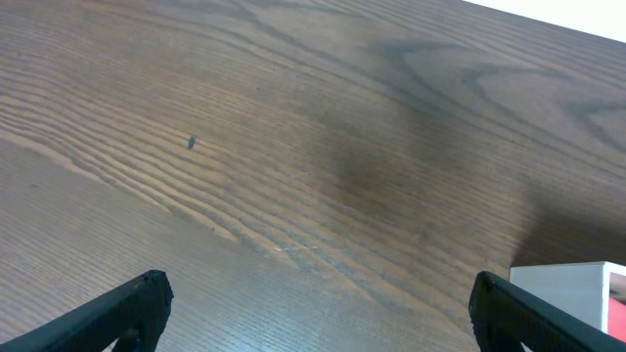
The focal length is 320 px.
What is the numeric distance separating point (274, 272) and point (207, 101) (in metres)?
0.196

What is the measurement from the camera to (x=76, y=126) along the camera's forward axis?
13.53 inches

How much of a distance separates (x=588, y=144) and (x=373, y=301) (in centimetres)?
26.3

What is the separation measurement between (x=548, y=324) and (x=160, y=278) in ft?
0.320

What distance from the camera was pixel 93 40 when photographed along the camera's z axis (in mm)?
379

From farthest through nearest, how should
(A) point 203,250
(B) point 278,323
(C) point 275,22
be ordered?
1. (C) point 275,22
2. (A) point 203,250
3. (B) point 278,323

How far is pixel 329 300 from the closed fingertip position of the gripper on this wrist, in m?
0.199

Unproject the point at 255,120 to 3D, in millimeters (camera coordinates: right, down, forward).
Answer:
(-63, -59, 336)

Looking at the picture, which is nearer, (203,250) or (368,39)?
(203,250)

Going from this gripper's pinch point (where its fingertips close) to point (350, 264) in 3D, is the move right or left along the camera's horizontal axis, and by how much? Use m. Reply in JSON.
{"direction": "right", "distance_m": 0.033}

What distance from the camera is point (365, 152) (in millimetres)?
319

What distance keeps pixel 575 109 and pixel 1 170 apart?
0.601 m

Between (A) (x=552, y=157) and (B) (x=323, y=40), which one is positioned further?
(B) (x=323, y=40)

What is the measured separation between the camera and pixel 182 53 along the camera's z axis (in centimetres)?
36.7

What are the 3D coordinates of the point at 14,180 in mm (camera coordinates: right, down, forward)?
(-314, 4, 327)

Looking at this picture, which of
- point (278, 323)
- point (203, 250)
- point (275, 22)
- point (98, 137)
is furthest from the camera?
point (275, 22)

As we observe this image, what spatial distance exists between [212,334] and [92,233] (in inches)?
6.13

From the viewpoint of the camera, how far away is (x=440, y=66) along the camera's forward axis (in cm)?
34.6

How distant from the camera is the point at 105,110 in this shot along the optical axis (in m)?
0.348

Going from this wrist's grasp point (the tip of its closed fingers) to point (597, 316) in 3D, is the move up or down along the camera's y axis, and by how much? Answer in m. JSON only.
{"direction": "down", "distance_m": 0.052}

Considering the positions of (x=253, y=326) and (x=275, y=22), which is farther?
(x=275, y=22)

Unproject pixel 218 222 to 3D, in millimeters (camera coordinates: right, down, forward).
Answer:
(-93, 44, 304)

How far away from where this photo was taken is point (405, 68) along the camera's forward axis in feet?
1.136

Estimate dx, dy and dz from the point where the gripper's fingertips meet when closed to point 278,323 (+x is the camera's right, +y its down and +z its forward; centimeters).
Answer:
(-3.1, 9.4, 18.0)

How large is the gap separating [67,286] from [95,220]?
6.4cm

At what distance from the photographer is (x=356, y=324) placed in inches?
10.70

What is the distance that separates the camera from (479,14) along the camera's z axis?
364 millimetres
